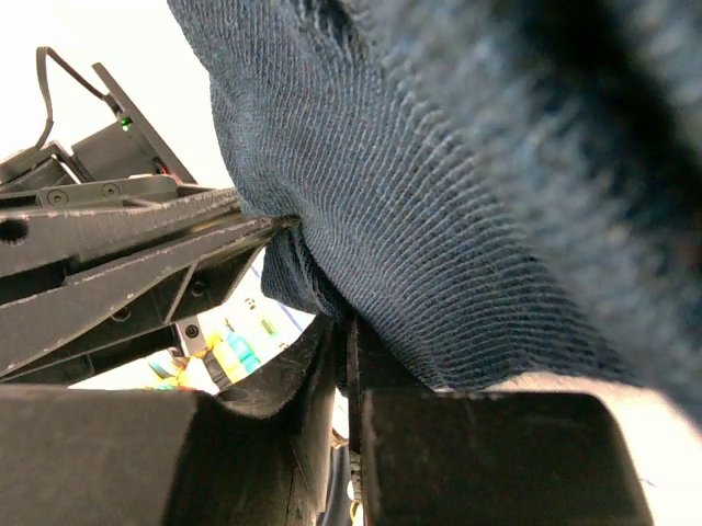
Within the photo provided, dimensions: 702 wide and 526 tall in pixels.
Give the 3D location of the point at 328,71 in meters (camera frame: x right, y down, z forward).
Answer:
(-0.005, -0.033, 0.074)

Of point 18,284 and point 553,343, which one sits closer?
point 553,343

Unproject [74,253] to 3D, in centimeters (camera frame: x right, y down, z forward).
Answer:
(-8.4, -0.2, 12.6)

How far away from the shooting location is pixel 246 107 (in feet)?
0.34

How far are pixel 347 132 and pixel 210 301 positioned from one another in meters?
0.12

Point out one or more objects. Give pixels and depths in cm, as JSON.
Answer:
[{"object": "socks", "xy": [461, 186], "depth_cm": 6.7}]

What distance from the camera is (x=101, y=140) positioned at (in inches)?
15.28

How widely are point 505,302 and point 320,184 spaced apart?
0.156ft

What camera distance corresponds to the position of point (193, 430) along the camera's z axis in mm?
40

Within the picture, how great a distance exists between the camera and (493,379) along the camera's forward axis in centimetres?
8.6

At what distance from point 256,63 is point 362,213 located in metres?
0.04

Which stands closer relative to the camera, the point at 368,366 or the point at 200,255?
the point at 368,366

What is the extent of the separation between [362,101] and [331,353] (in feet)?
0.25

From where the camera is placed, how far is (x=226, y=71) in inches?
3.91

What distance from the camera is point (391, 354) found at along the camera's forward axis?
99 mm

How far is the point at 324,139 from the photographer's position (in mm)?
87

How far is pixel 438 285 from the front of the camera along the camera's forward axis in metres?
0.08
